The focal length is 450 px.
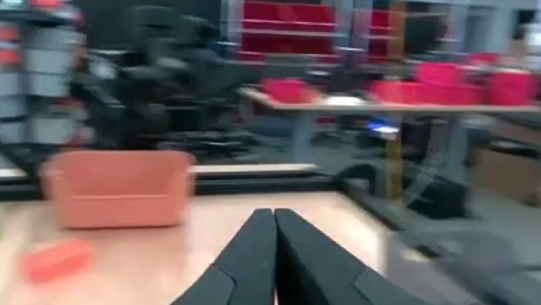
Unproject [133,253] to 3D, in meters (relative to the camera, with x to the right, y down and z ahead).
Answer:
(-0.169, 0.123, 0.539)

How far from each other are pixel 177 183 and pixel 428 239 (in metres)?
0.311

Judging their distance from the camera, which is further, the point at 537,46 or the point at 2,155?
the point at 537,46

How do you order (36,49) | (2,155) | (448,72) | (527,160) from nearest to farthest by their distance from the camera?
(2,155) < (36,49) < (448,72) < (527,160)

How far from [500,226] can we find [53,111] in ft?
9.213

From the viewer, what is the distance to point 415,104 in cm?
270.9

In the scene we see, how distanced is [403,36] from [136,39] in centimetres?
345.3

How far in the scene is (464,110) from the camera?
2754mm

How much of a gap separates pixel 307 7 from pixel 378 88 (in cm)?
156.4

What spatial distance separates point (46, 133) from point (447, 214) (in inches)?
97.22

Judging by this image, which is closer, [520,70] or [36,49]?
[36,49]

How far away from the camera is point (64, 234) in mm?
576

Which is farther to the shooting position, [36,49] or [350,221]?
[36,49]

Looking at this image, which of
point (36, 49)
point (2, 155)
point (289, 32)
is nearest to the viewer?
point (2, 155)

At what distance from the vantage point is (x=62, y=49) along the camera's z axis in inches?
94.93

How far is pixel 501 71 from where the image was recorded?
288.6cm

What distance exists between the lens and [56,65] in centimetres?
238.9

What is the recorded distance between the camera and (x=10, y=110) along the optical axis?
7.626 feet

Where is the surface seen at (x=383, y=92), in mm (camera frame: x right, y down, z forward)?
(678, -365, 2803)

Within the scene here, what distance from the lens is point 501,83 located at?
2.888 metres

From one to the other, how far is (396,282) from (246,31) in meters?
3.818

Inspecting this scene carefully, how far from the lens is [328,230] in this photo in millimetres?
649

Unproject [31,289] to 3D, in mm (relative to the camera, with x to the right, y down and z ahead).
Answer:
(-250, 142, 446)
